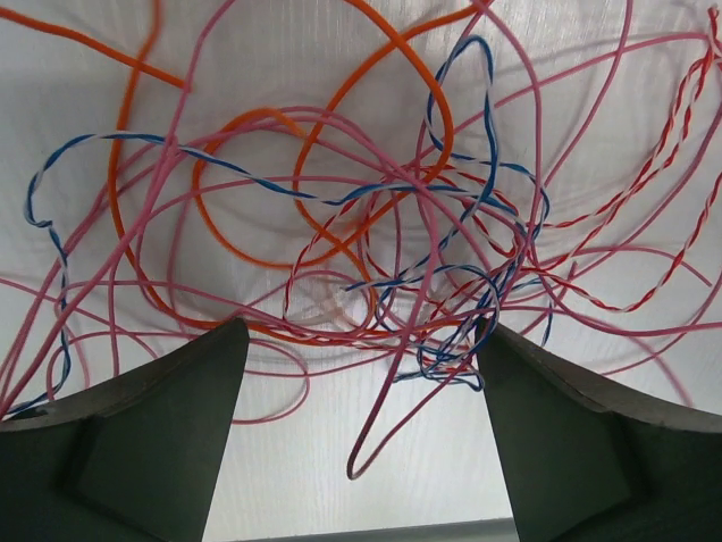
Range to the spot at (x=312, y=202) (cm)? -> 12.6cm.
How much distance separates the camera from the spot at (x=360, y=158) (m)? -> 0.120m.
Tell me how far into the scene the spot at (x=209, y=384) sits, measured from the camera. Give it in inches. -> 4.6in.
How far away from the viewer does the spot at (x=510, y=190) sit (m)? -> 0.129m.
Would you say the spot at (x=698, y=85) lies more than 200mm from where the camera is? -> No.
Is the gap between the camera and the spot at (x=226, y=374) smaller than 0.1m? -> No.
